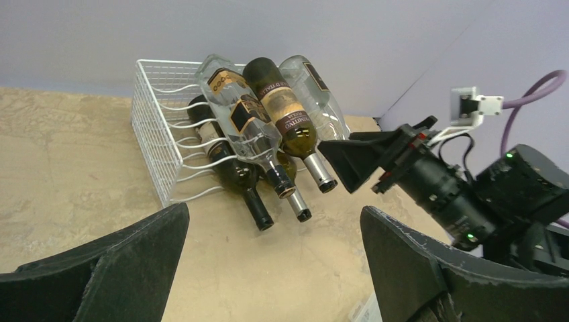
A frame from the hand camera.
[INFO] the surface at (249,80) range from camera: 56.4 cm
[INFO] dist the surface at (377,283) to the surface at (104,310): 9.8 cm
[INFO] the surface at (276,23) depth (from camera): 58.5 cm
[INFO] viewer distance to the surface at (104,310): 7.8 cm
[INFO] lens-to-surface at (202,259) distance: 46.8 cm
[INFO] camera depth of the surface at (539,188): 26.5 cm
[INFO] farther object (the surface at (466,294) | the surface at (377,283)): the surface at (377,283)
